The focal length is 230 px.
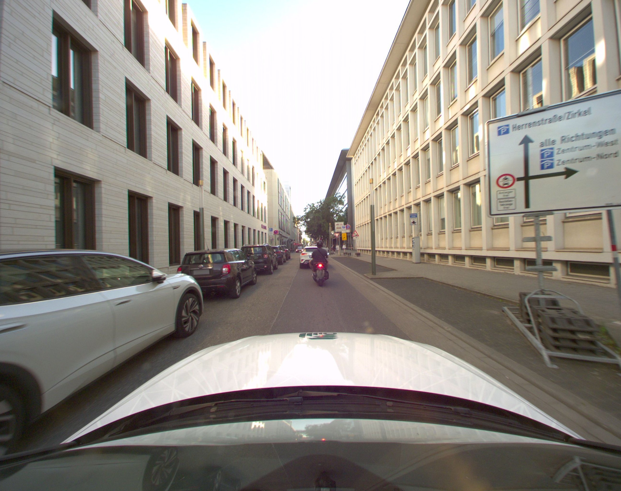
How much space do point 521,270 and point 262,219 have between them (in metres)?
30.0

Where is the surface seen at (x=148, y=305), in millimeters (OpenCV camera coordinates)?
(-2204, 805, 3086)

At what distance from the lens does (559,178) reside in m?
3.55

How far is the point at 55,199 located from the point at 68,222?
904 millimetres

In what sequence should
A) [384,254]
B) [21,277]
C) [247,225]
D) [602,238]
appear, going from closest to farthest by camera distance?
[21,277]
[602,238]
[384,254]
[247,225]

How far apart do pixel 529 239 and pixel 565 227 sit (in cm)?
113

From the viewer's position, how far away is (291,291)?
7.77m

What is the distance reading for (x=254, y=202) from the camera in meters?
29.0

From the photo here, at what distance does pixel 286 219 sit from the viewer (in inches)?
2758

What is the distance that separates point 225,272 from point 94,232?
460 centimetres

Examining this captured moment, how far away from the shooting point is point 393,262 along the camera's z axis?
52.6 ft

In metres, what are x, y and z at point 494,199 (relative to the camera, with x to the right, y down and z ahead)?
(3.05, -0.75, 3.94)

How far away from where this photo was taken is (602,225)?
18.7 feet

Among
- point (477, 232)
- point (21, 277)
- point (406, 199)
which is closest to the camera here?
point (21, 277)

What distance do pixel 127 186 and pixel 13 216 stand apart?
3.62 meters

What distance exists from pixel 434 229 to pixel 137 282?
13902mm

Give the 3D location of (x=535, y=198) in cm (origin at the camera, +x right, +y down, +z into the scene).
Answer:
(351, -71, 370)

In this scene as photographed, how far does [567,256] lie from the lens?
6.50m

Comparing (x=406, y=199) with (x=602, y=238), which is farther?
(x=406, y=199)

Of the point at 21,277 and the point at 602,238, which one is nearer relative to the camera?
the point at 21,277

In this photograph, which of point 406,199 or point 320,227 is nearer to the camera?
point 406,199

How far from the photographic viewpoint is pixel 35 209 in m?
5.57

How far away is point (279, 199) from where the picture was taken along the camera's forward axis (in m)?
54.1
